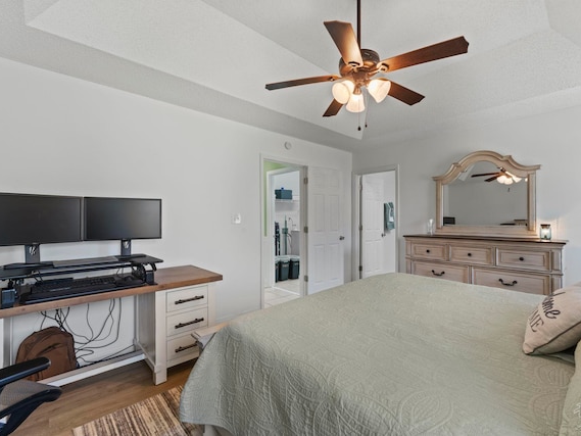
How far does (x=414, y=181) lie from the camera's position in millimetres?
3922

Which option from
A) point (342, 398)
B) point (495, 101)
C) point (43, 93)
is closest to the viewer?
point (342, 398)

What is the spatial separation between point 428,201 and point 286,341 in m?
3.31

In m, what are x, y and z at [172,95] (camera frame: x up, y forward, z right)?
(1.13, 2.65, -1.08)

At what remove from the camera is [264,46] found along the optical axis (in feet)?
7.54

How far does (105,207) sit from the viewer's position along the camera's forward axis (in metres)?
2.30

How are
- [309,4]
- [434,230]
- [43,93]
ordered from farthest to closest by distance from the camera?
1. [434,230]
2. [43,93]
3. [309,4]

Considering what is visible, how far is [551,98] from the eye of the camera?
2.56 m

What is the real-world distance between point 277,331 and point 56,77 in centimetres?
261

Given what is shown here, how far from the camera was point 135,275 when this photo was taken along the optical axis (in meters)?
2.25

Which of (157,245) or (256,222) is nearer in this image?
(157,245)

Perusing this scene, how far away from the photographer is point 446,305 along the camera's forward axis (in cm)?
154

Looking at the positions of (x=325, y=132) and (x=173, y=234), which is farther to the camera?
(x=325, y=132)

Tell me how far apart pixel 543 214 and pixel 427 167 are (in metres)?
1.39

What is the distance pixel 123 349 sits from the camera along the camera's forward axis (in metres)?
2.58

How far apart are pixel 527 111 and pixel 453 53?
217 cm

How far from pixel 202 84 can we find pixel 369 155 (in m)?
2.91

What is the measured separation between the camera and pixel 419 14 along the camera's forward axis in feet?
6.33

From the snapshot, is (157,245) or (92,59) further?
(157,245)

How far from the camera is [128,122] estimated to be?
2.61 m

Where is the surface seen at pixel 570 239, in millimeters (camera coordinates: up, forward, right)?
(-219, 2724, 2855)

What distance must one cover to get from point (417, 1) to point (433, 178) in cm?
230

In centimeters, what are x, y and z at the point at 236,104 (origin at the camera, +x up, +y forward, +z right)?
(113, 285, -53)
